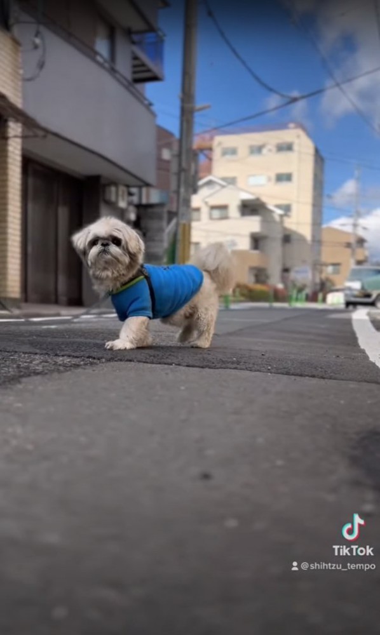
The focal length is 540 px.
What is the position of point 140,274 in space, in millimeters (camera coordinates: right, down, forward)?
(-324, -286, 3537)

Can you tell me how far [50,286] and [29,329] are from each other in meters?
6.76

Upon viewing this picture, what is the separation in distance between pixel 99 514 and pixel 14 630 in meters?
0.28

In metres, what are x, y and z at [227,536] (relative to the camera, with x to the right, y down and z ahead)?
(0.07, 0.39, 0.95)

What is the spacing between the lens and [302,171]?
43.1 meters

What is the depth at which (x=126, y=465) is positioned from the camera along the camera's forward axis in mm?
1218

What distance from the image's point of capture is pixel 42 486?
1.10 meters

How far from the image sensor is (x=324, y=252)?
52.1 m

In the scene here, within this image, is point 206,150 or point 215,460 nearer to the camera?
point 215,460

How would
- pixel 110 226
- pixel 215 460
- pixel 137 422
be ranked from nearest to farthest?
pixel 215 460, pixel 137 422, pixel 110 226

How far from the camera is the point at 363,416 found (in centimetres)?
179

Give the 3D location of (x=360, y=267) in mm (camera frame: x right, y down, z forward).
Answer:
(7813, -2313, 24656)

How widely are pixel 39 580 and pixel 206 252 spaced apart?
3382mm

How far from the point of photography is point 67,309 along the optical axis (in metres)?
10.0

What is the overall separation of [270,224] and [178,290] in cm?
3859

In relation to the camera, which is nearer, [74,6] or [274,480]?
[274,480]

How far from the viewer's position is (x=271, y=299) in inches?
976

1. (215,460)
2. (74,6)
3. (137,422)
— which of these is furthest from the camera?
(74,6)

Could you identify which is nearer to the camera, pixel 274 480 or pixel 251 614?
pixel 251 614

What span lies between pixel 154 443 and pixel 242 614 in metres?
0.63

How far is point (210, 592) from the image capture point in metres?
0.82

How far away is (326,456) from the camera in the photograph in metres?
1.36

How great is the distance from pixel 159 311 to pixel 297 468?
2.42m
